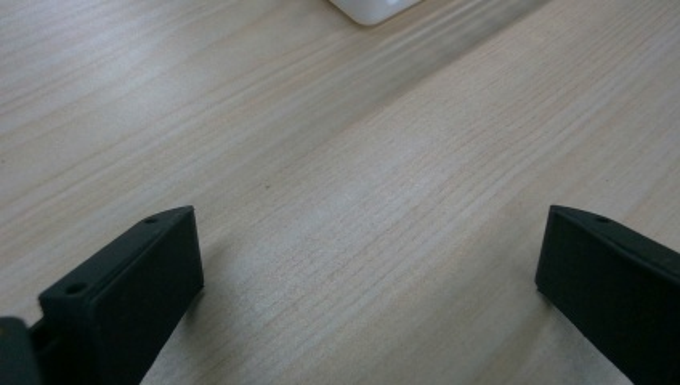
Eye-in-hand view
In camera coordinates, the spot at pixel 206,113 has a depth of twelve centimetres.
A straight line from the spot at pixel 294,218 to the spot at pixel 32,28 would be fourteen centimetres long.
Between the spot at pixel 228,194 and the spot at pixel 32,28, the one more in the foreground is the spot at pixel 228,194.
